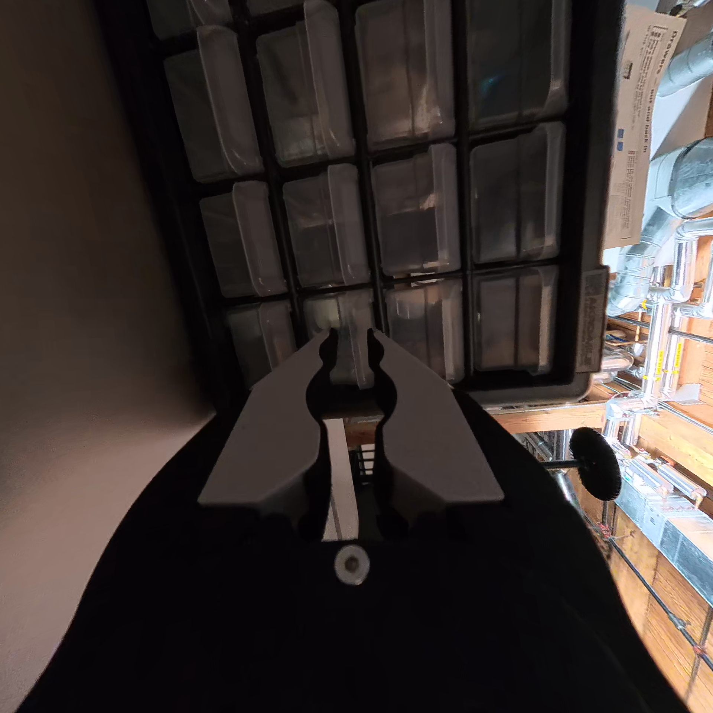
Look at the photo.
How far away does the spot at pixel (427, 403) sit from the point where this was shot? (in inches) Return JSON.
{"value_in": 3.5}

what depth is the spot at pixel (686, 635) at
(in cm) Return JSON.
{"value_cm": 235.4}

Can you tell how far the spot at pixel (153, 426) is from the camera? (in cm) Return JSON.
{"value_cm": 14.1}

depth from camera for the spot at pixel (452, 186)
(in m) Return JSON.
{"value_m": 0.140}

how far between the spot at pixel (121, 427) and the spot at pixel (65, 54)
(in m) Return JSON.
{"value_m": 0.149}

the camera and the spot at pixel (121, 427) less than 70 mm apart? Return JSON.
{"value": false}

